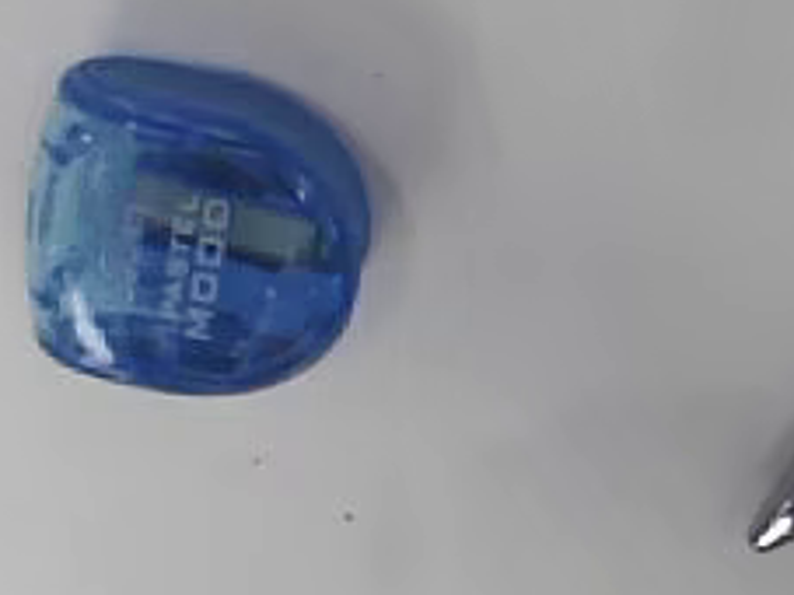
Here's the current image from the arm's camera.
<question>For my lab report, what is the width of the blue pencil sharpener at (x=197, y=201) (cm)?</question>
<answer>Approximately 4.0 centimeters.</answer>
